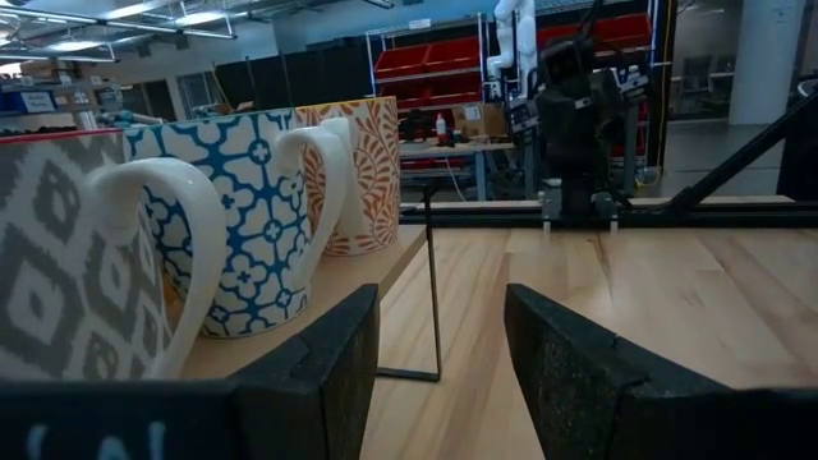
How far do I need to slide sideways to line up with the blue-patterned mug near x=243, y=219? 8.9 centimeters to the left
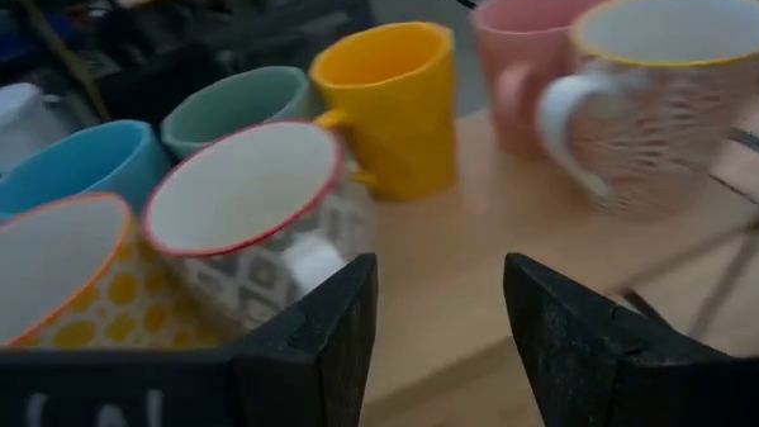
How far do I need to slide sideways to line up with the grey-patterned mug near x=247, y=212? 8.6 centimeters to the left
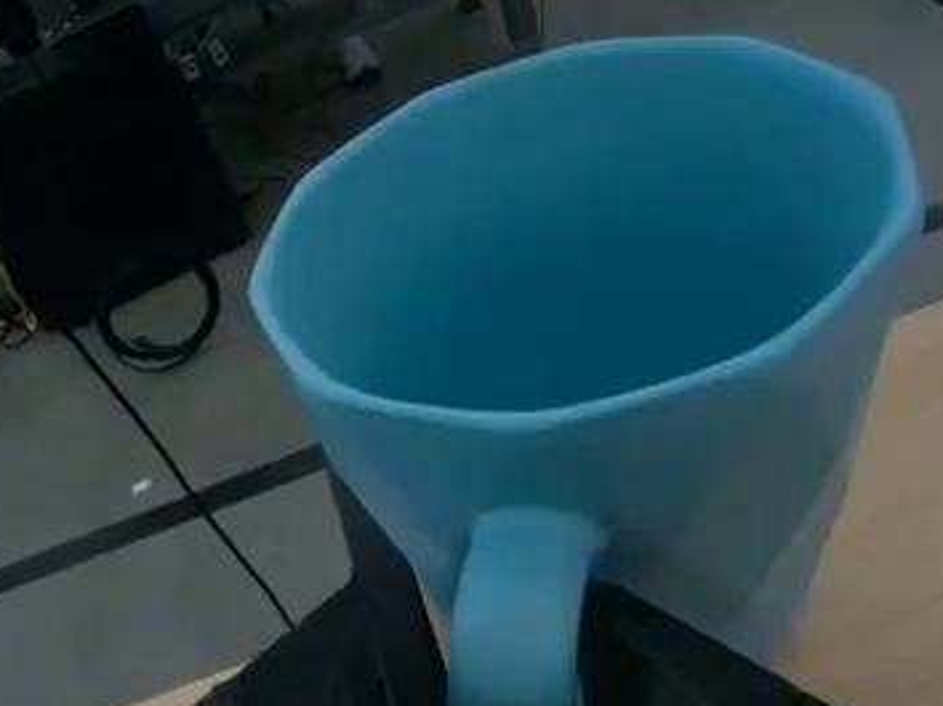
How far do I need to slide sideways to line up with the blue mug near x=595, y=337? 2.6 centimeters to the right
